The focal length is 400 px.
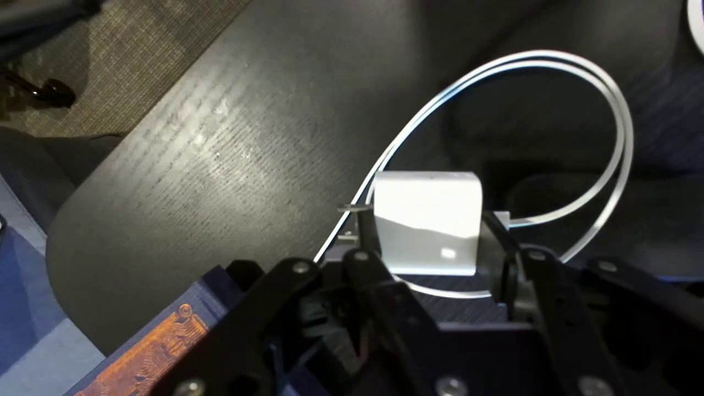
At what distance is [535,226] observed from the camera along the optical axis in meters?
0.295

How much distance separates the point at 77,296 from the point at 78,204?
8.4 centimetres

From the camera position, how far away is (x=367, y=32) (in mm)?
306

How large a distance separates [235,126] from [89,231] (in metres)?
0.163

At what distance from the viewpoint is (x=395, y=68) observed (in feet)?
1.007

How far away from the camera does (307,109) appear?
318 millimetres

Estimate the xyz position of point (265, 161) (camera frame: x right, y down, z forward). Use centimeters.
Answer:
(-7.3, -3.0, 32.7)

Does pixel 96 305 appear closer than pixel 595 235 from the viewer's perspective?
No

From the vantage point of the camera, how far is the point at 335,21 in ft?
1.007

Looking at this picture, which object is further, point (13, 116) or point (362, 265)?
point (13, 116)

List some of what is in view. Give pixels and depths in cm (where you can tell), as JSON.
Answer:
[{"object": "long white cord", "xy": [623, 131]}, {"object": "charger", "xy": [426, 197], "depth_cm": 16.0}]

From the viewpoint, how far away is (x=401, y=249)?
6.44 inches

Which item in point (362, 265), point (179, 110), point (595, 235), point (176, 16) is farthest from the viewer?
point (176, 16)

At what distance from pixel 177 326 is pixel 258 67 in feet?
0.687

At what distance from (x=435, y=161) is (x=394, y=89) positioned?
0.208 feet

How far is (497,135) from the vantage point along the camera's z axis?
1.001 feet

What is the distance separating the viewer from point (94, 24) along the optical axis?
3.599 ft

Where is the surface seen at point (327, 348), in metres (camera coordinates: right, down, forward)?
(-0.023, 0.129, 0.346)
